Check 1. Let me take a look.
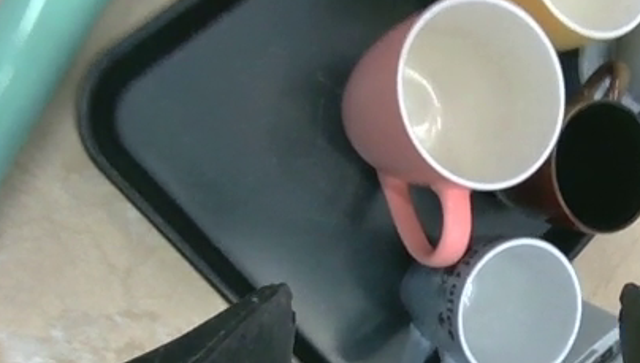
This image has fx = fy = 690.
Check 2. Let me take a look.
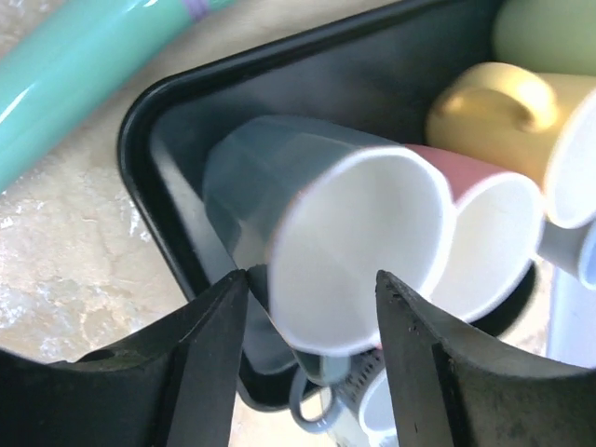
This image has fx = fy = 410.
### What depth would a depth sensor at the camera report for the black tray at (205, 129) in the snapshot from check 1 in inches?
around 13.9 inches

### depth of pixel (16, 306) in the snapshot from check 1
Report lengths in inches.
around 13.0 inches

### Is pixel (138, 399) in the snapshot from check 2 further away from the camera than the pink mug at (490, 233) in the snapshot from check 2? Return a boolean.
false

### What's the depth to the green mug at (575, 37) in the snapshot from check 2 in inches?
around 8.5 inches

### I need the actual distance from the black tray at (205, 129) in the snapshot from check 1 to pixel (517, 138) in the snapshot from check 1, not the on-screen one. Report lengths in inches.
around 6.0 inches

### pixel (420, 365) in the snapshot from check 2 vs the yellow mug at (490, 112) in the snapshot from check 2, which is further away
the yellow mug at (490, 112) in the snapshot from check 2

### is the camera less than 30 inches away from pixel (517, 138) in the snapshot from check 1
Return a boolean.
true

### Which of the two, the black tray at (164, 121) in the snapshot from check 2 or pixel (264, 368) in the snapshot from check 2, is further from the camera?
pixel (264, 368) in the snapshot from check 2

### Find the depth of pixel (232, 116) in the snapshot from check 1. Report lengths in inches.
around 14.1 inches

